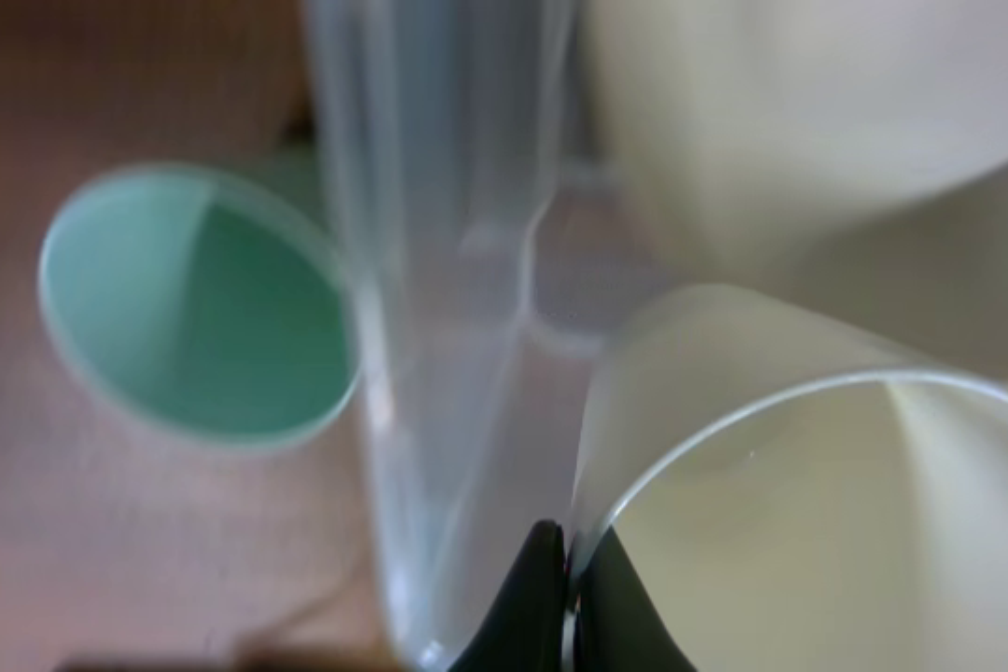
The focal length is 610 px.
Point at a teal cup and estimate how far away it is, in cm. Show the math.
Location: (193, 286)
Endpoints: (50, 330), (341, 286)
Apparent span = √((341 − 50)² + (330 − 286)²) = 294 px
Physical span ≈ 8.3 cm
Depth = focal length × physical span ÷ apparent span = 610 × 8.3 ÷ 294 = 17.2 cm
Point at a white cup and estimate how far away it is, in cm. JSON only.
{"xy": [857, 510], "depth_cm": 14.2}
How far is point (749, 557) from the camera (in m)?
0.15
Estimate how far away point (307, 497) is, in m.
0.29
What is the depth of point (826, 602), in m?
0.13
